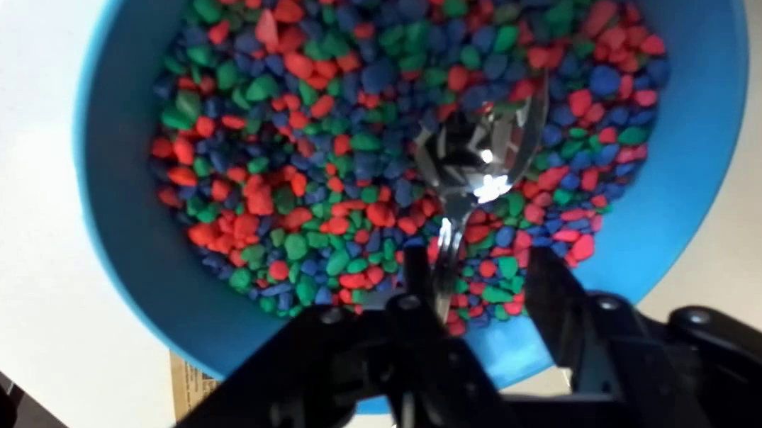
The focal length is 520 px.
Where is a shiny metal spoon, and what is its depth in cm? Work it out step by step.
Location: (473, 157)
Edges: (414, 155), (495, 199)
Apparent span = sqrt((495 - 414)^2 + (199 - 155)^2) = 92 px
Actual span: about 2.9 cm
Distance from the camera = focal length * actual span / apparent span = 520 * 2.9 / 92 = 16.4 cm
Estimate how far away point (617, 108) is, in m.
0.156
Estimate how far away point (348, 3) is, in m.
0.131
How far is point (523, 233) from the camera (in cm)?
18.7
